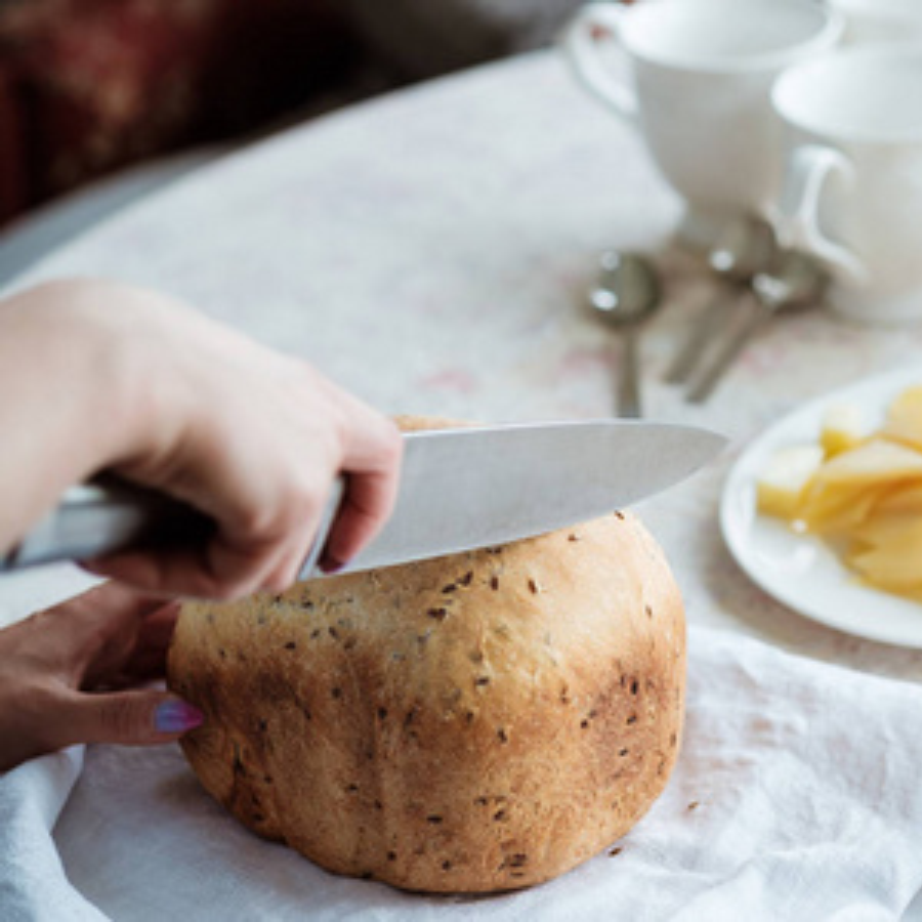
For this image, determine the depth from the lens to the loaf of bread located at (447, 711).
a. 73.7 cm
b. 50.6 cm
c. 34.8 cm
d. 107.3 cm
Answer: a
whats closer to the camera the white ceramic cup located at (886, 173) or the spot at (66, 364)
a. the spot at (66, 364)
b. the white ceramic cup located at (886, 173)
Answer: a
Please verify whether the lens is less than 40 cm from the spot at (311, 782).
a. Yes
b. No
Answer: b
